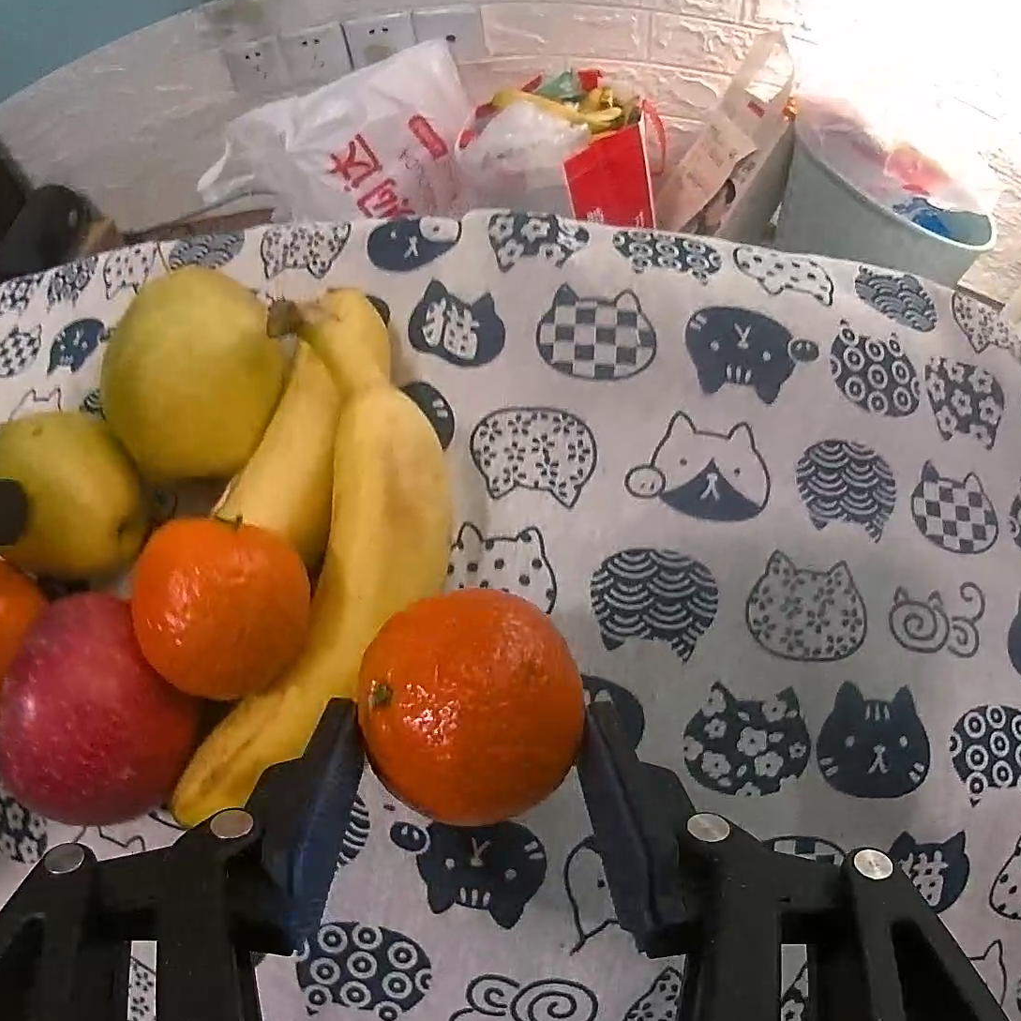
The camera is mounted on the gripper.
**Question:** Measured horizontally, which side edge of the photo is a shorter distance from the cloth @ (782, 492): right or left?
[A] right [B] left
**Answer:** A

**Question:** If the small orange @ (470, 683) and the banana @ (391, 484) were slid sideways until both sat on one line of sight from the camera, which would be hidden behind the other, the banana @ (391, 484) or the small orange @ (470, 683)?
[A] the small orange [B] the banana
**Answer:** B

